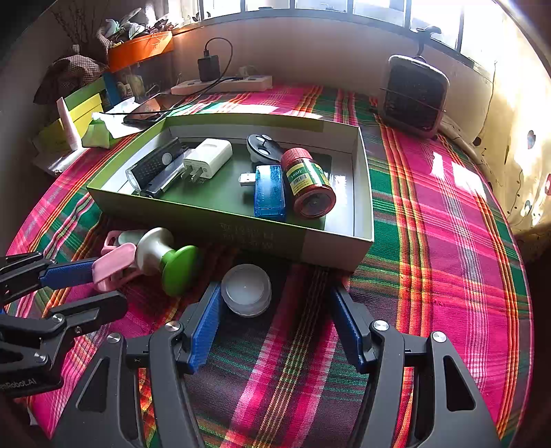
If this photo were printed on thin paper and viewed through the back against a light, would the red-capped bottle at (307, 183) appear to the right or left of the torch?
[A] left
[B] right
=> [A] left
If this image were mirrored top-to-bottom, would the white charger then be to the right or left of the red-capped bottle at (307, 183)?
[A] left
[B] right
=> [A] left
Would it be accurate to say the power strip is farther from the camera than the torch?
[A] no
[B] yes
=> [B] yes
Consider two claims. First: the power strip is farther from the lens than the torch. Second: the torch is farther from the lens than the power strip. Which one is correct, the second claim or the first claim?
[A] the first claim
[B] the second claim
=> [A] the first claim
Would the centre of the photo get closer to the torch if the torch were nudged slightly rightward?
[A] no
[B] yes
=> [B] yes
